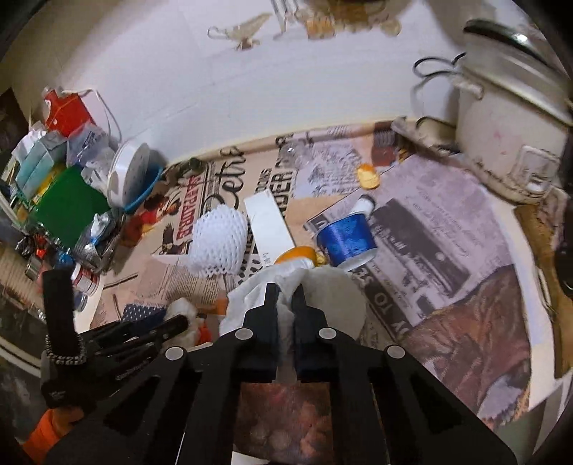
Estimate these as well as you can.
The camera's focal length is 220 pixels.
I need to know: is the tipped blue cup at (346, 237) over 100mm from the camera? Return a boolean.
true

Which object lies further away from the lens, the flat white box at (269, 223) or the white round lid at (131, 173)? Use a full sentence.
Between the flat white box at (269, 223) and the white round lid at (131, 173), the one lying at greater depth is the white round lid.

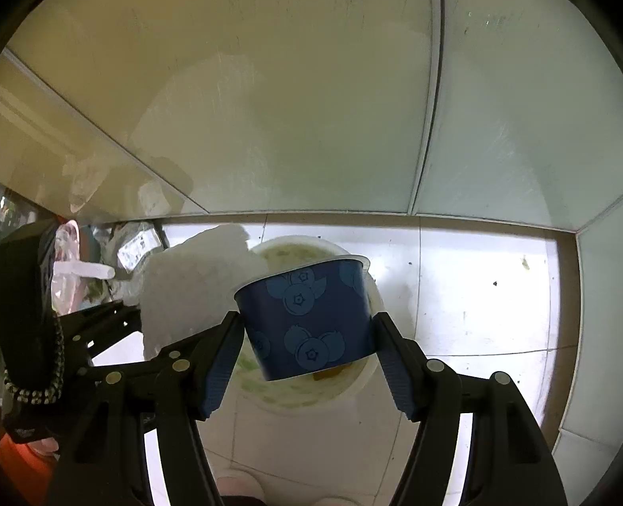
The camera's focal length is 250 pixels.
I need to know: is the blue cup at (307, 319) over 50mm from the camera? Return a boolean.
true

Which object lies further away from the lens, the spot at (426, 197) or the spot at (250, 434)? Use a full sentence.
Between the spot at (426, 197) and the spot at (250, 434), the one lying at greater depth is the spot at (250, 434).

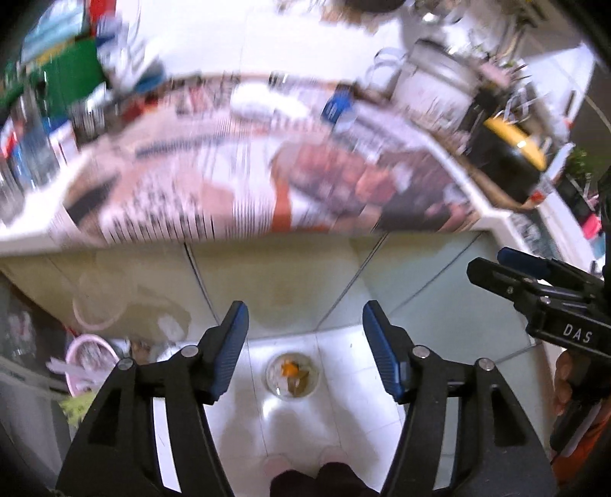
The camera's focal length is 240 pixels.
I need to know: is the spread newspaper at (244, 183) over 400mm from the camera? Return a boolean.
false

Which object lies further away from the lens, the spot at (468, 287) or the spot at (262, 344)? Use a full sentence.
Between the spot at (468, 287) and the spot at (262, 344), the one lying at greater depth is the spot at (262, 344).

